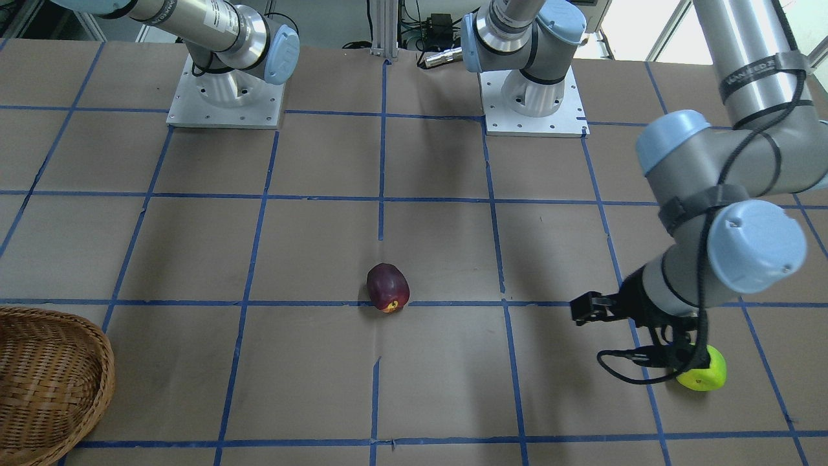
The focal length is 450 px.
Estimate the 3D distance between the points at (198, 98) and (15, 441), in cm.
75.2
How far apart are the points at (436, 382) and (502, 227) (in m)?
0.352
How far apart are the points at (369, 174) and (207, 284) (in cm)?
39.8
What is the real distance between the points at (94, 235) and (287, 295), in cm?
41.6
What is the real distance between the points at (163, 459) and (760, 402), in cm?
101.2
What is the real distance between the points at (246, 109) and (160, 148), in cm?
20.6
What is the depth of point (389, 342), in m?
0.817
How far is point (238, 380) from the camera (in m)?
0.770
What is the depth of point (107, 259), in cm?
87.0
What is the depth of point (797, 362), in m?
0.832
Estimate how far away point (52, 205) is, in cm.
92.7
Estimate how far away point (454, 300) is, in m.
0.861
